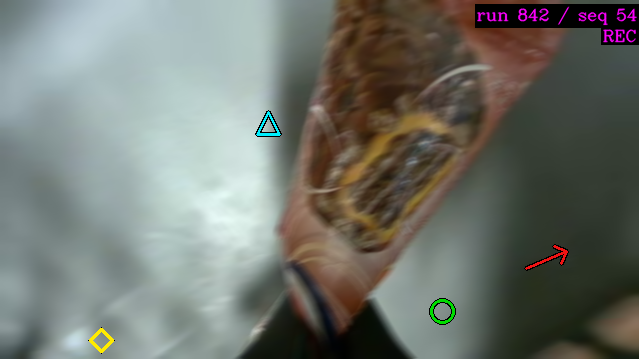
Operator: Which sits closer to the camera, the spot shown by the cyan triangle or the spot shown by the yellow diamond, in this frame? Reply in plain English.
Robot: The spot shown by the cyan triangle, I think.
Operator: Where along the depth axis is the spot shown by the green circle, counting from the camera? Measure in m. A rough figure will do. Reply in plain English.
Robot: Its depth is about 0.15 metres.
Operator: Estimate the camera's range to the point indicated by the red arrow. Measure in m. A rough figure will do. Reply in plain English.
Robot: 0.14 metres, roughly.
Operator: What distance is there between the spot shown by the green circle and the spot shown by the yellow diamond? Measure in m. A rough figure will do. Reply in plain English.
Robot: roughly 0.16 metres
